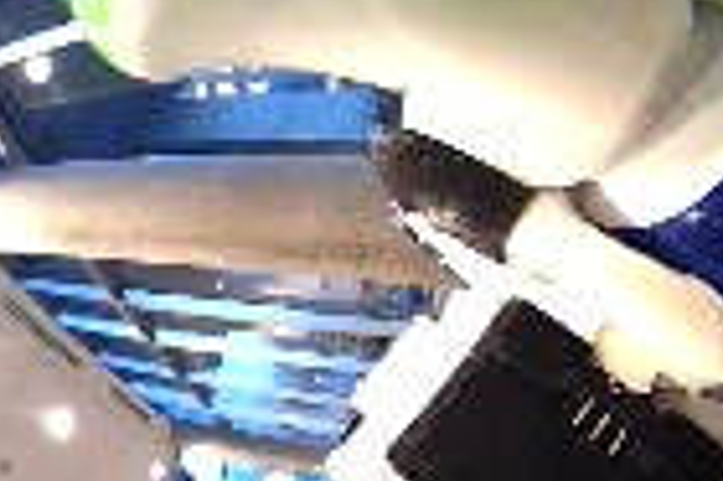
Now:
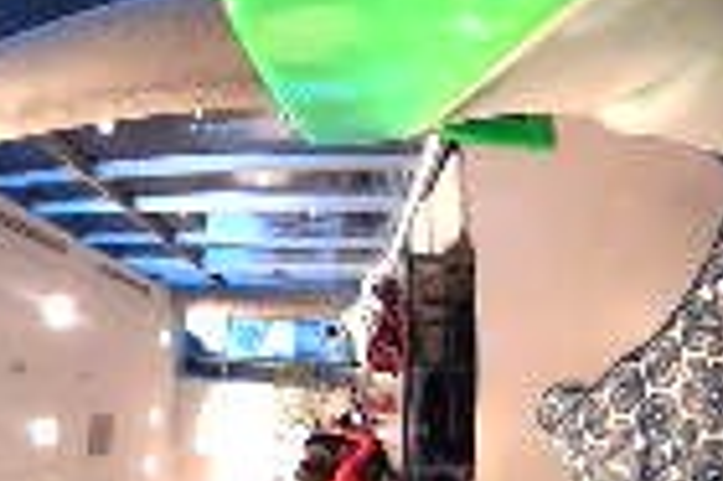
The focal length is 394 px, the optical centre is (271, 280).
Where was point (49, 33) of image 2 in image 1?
[114, 169]
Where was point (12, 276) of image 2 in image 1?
[22, 377]
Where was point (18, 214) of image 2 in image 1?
[41, 319]
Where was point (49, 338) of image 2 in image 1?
[42, 446]
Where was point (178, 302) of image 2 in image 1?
[177, 437]
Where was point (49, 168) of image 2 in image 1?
[81, 284]
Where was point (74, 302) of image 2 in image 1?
[75, 417]
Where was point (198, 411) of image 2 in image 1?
out of view
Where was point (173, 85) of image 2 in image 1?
[215, 241]
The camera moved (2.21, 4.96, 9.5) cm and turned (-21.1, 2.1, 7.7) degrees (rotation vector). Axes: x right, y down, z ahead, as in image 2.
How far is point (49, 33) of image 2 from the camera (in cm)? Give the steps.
In image 1: (114, 169)
Lens distortion: too large to triangulate
Depth ~ 148.5 cm
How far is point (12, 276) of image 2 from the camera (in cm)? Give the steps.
In image 1: (22, 377)
Lens distortion: too large to triangulate
Depth ~ 373.8 cm
